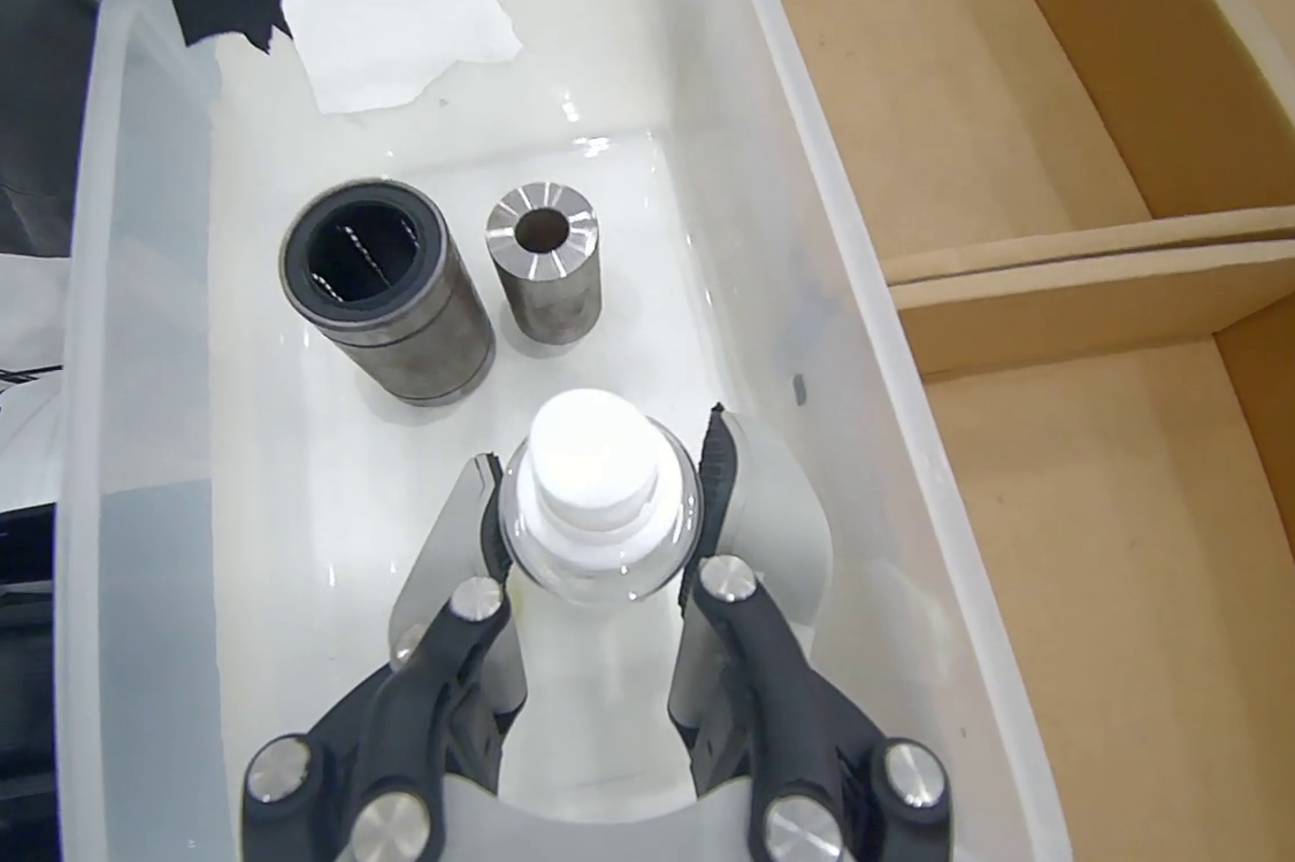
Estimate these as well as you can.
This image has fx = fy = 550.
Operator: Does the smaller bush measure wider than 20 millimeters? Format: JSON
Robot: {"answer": true}
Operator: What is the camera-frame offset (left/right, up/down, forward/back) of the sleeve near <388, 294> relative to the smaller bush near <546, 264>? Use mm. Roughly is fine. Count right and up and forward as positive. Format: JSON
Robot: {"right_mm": -42, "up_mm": -16, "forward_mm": -23}
